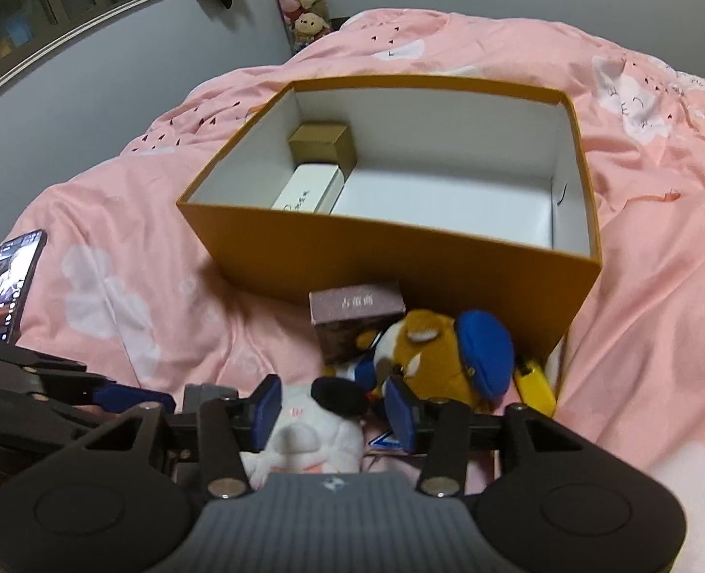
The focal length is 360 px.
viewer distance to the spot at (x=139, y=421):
74 millimetres
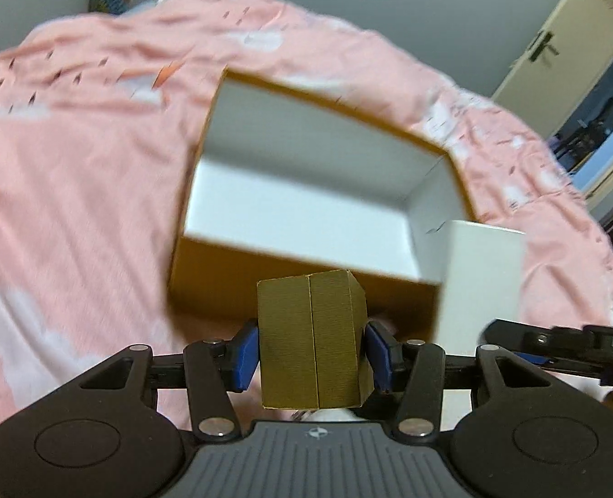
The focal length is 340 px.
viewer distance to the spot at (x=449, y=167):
400 millimetres
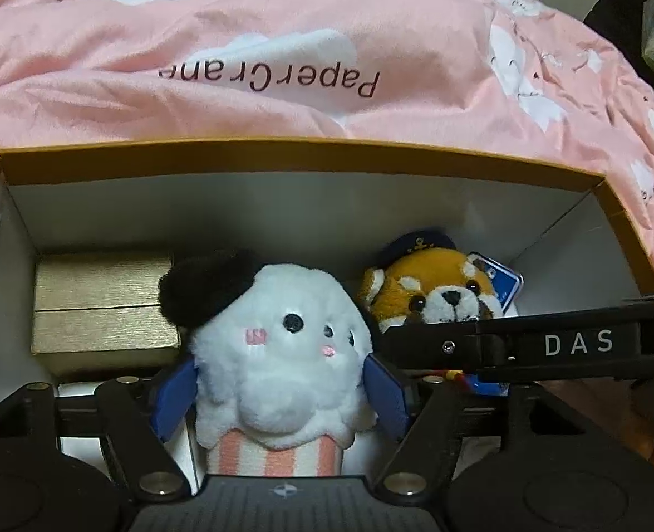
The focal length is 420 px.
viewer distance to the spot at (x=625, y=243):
195 millimetres
